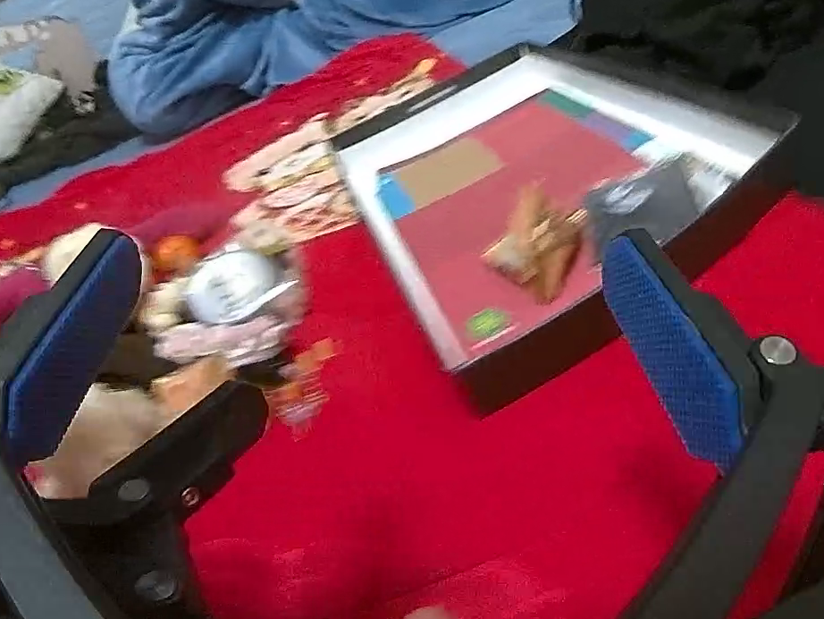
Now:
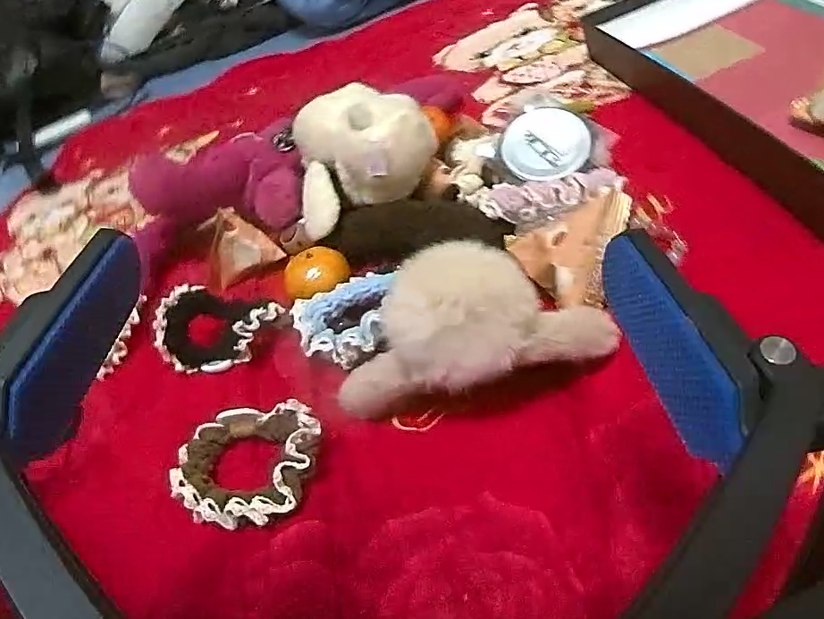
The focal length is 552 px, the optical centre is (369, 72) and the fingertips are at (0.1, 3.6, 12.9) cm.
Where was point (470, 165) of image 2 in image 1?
[165, 305]
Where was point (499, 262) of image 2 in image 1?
[105, 408]
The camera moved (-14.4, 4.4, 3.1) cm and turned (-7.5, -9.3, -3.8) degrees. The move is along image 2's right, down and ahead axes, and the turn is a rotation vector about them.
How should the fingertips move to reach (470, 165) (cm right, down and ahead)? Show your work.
Same point in image 1: (165, 305)
Lens distortion: too large to triangulate
Depth ≈ 31.3 cm
Right of the camera = (x - centre x) * depth / focal length = (470 - 369) * 31.3 / 552 = 5.7 cm
Down from the camera = (y - centre y) * depth / focal length = (165 - 72) * 31.3 / 552 = 5.3 cm
From the fingertips = (right, down, depth) - fingertips = (5.7, 5.3, 31.3) - (0.1, 3.6, 12.9) = (5.6, 1.7, 18.4) cm
Between the fingers? no
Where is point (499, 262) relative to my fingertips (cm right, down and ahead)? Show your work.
Same point in image 1: (105, 408)
Lens distortion: too large to triangulate
Depth ≈ 19.1 cm
Right of the camera ≈ 4.8 cm
Down from the camera ≈ 7.0 cm
From the fingertips = (right, down, depth) - fingertips = (4.8, 7.0, 19.1) - (0.1, 3.6, 12.9) = (4.7, 3.4, 6.2) cm
Between the fingers? no
